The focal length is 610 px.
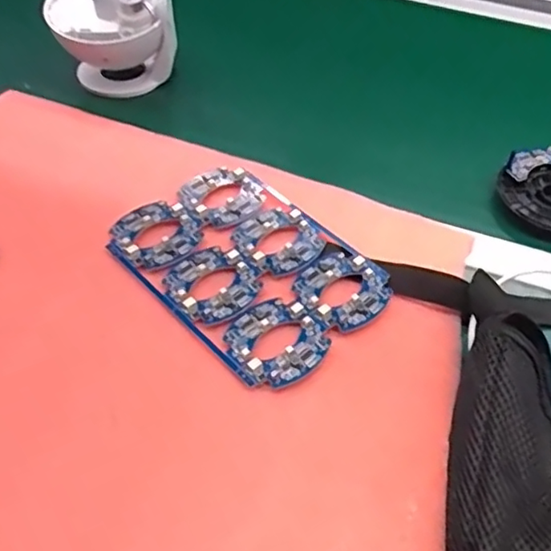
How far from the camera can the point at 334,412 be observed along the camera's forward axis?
387 mm

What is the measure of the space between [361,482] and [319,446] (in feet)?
0.11

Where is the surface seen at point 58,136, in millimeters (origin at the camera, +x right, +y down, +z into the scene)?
(-190, -122, 551)

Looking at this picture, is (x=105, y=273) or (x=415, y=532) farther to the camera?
(x=105, y=273)

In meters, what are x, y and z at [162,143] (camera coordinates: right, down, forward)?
(-0.100, -0.118, 0.554)

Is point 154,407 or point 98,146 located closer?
point 154,407

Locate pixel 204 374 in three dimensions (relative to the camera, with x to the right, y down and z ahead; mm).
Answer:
(-47, 67, 412)

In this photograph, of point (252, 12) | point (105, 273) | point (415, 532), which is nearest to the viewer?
point (415, 532)

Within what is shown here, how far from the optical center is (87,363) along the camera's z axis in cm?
42.8

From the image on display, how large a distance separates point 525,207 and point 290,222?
206mm

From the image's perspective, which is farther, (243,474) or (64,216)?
(64,216)

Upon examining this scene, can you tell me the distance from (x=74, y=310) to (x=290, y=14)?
73.7 cm

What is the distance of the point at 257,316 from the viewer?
433 mm

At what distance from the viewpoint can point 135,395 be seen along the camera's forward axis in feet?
1.34

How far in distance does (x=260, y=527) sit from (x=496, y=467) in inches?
5.45

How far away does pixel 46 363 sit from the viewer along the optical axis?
430 mm

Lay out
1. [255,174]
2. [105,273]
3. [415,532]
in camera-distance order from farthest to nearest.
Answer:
1. [255,174]
2. [105,273]
3. [415,532]

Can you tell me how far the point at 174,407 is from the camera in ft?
1.31

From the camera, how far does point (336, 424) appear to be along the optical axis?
0.38m

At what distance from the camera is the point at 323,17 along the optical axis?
1022 millimetres

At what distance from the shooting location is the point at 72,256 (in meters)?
0.48

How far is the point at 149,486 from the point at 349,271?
207 mm
